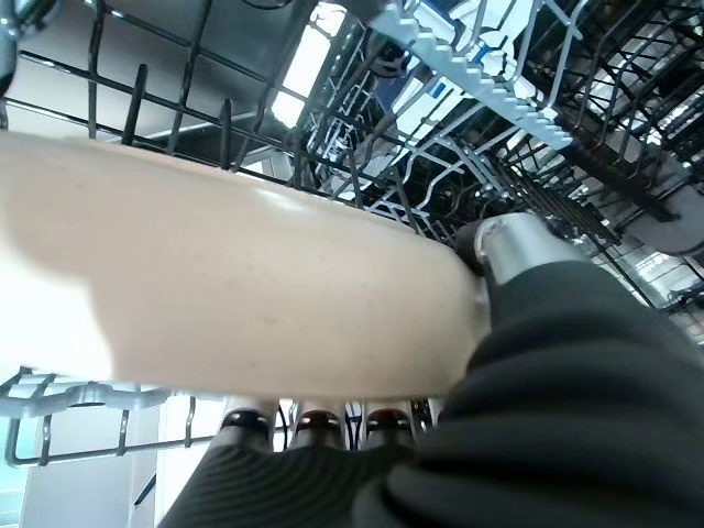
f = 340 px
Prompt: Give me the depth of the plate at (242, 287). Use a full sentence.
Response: The distance from the camera to the plate at (242, 287) is 6.5 cm.

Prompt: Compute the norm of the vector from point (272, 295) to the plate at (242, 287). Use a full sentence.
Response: The direct distance between point (272, 295) and the plate at (242, 287) works out to 0.6 cm.

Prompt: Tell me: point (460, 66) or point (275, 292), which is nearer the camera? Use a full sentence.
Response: Looking at point (460, 66) and point (275, 292), the camera sits closer to point (275, 292).

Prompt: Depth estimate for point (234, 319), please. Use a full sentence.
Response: The distance between the camera and point (234, 319) comes out to 6.5 cm.

